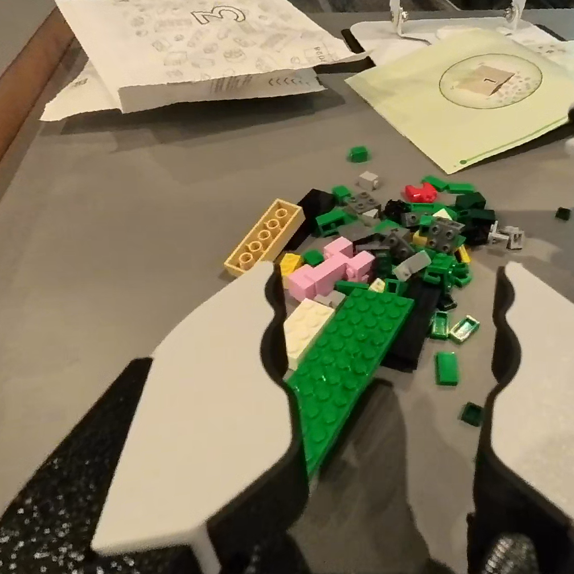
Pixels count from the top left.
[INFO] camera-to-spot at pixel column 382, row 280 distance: 225 millimeters
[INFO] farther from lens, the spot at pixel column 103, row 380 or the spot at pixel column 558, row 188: The spot at pixel column 558, row 188
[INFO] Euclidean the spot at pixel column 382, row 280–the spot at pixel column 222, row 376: 149 millimeters
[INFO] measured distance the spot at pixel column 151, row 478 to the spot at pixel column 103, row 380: 150 millimeters
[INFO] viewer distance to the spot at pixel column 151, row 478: 74 millimeters
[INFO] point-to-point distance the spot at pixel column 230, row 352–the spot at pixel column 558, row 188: 279 millimeters
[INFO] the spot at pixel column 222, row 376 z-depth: 91 millimeters
